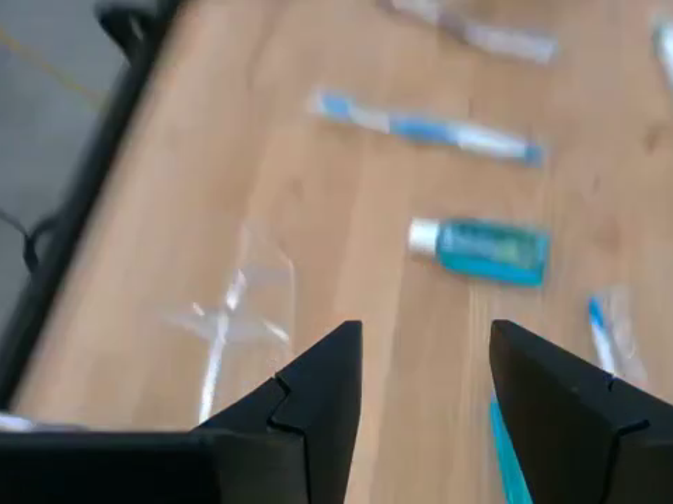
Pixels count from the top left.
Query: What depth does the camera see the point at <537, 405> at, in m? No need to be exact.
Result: Around 0.08 m.
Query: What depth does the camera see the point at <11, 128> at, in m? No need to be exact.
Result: Around 2.08 m.
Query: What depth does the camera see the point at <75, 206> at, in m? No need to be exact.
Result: Around 0.43 m.
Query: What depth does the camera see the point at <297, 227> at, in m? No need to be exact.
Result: Around 0.36 m.
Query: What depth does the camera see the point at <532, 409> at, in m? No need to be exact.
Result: Around 0.08 m.
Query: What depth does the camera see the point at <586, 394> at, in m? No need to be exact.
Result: Around 0.07 m.
